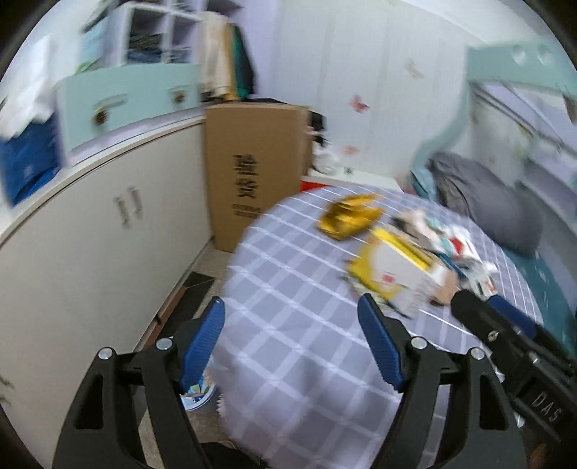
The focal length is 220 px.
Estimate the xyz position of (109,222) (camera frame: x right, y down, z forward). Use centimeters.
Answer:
(-55.5, -5.6, 51.4)

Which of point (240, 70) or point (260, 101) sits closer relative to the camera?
point (240, 70)

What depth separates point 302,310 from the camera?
0.704ft

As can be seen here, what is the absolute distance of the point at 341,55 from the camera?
3.467 feet

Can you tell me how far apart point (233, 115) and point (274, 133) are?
0.197 meters

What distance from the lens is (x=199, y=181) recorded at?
3.282ft

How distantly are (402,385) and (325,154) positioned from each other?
4.603 feet

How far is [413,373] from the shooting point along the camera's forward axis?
57mm

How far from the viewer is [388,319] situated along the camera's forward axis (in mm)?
87

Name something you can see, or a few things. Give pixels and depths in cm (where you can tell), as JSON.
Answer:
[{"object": "gold wrapper", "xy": [347, 216], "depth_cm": 29.7}, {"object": "grey checked cover", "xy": [289, 346], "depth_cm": 18.2}, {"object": "yellow-and-white packet", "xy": [392, 274], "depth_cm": 21.3}, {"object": "grey pillow", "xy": [494, 202]}, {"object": "tall cardboard box", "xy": [252, 172], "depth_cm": 96.9}, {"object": "blue bin", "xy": [196, 394]}]

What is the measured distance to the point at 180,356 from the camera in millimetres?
66

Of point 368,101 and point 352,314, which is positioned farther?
point 368,101

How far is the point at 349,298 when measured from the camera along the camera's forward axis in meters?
0.231

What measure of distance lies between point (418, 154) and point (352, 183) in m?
0.607

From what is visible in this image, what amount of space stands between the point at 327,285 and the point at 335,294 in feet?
0.049

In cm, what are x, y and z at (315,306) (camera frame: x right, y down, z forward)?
(2.6, 6.7, 21.9)

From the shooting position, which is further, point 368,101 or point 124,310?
point 368,101

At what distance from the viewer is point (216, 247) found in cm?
130.0
